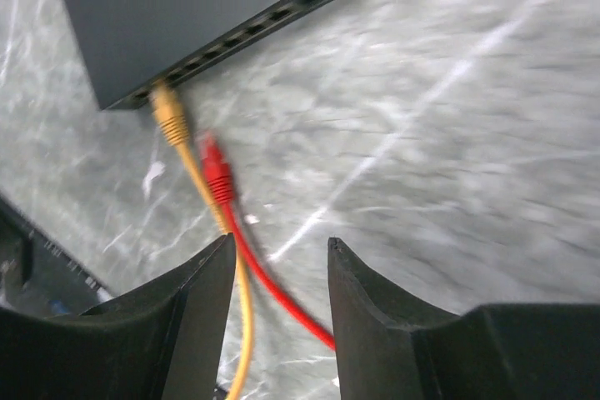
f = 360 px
- the black TP-LINK switch offset from fingertips along pointing direction: 9.9 centimeters
- the red plug at (217, 168) ahead of fingertips along the approach axis: 6.2 centimeters
- L/R of the red plug at (217, 168) w.r.t. gripper: Left
- the black TP-LINK switch lateral position vs fingertips: 6.8 centimeters to the left
